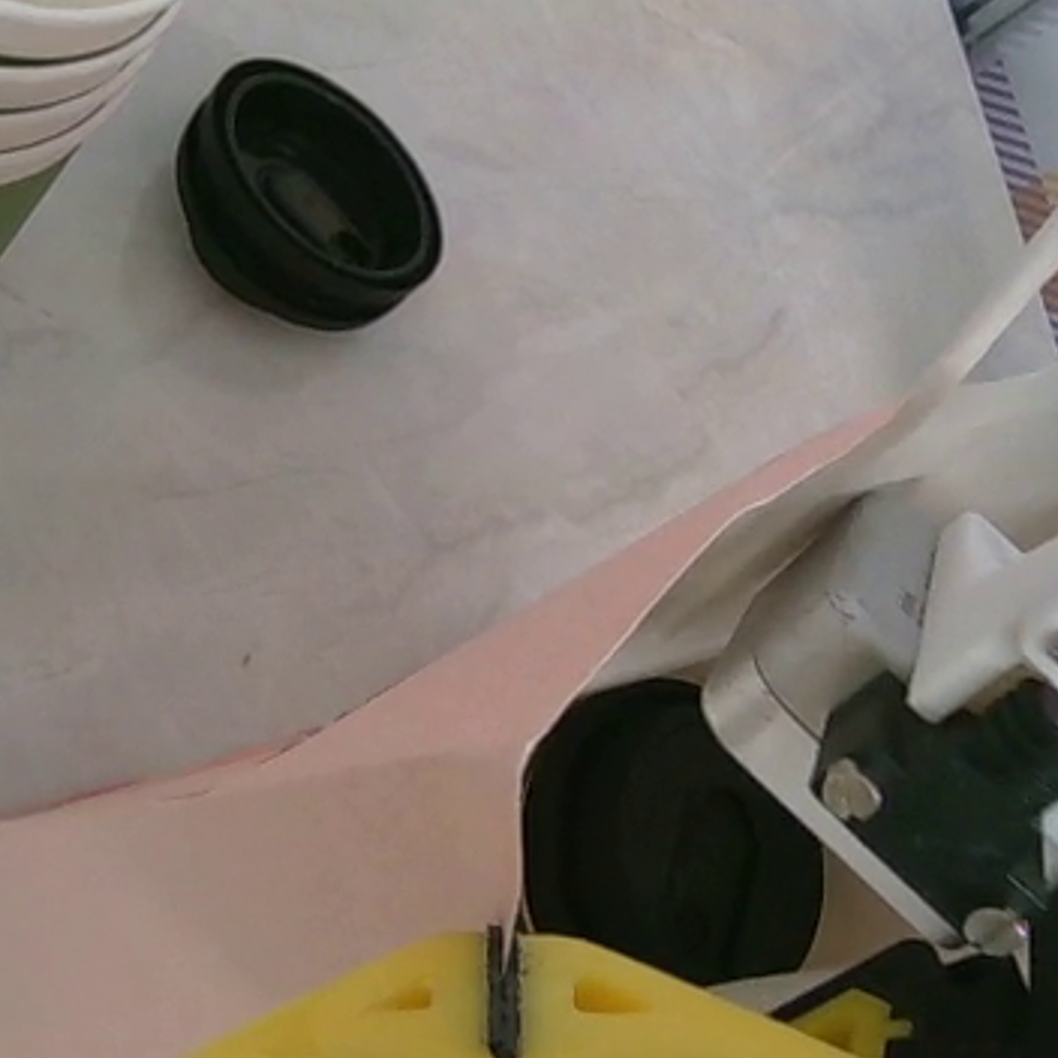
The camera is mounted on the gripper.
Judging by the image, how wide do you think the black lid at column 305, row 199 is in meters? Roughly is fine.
About 0.08 metres.
